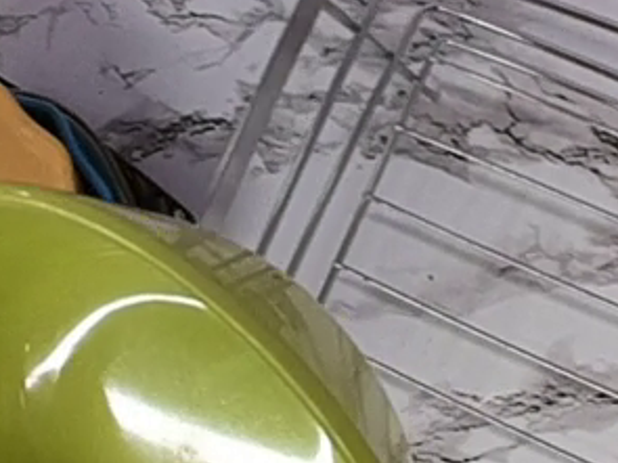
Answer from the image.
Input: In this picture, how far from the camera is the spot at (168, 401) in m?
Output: 0.138
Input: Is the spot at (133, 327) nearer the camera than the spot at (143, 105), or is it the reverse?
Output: spot at (133, 327)
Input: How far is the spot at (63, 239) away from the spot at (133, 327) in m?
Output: 0.025
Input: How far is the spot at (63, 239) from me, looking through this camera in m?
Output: 0.121
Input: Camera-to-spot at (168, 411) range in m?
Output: 0.139
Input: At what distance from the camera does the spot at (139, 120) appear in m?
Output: 0.355
